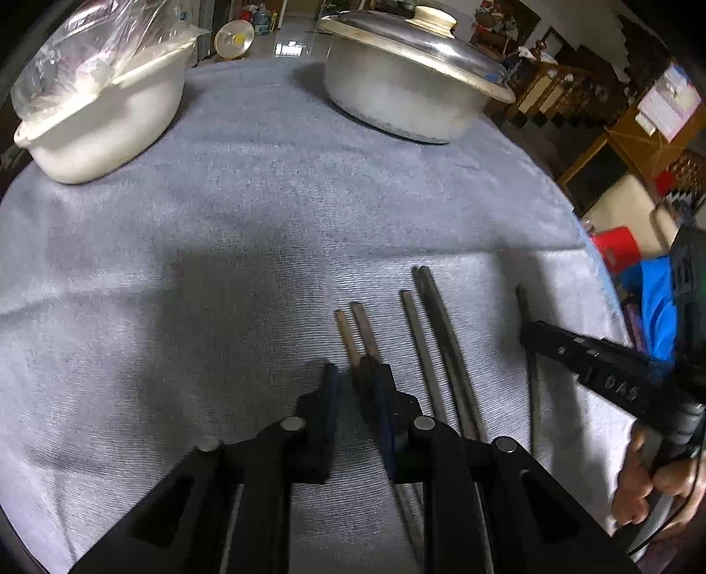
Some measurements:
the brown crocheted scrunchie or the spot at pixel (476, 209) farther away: Not in frame.
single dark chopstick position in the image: (534, 397)
